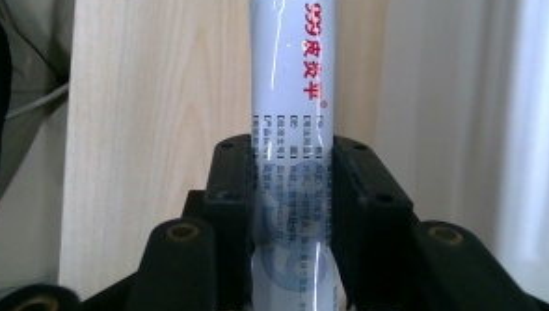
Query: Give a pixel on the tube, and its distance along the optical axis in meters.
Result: (289,101), 0.098 metres
